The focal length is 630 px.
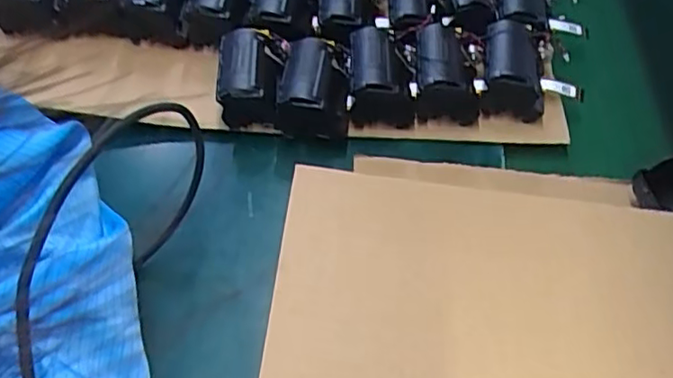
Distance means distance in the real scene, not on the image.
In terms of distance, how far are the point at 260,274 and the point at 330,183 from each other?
0.237ft

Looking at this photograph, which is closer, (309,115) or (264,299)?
(264,299)

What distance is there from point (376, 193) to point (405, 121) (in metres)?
0.125

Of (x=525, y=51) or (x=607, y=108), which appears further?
(x=607, y=108)

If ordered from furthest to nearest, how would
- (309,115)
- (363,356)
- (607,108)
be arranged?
(607,108)
(309,115)
(363,356)

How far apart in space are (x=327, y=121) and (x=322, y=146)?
2.5 cm

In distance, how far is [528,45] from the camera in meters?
0.483

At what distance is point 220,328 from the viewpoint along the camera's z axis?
381 millimetres

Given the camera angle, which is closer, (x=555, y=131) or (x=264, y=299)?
(x=264, y=299)

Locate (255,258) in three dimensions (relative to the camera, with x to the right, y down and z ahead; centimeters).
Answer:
(-5.1, 4.4, 40.0)

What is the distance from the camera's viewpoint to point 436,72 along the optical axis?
44.7 centimetres

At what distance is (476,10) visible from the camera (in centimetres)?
49.3

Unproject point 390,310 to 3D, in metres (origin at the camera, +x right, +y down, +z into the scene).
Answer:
(0.030, 0.067, 0.346)

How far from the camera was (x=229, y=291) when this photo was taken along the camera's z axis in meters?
0.395

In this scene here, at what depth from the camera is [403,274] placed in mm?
355

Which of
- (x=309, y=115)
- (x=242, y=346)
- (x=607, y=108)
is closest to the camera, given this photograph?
(x=242, y=346)

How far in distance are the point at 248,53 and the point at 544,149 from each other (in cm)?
23.1

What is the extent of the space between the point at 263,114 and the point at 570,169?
0.745 ft

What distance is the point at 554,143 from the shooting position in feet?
1.520

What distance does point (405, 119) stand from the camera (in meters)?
0.482

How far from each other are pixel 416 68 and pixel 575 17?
154mm

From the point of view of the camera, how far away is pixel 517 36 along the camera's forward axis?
482 millimetres

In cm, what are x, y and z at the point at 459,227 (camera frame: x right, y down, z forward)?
(7.0, 2.2, 36.1)
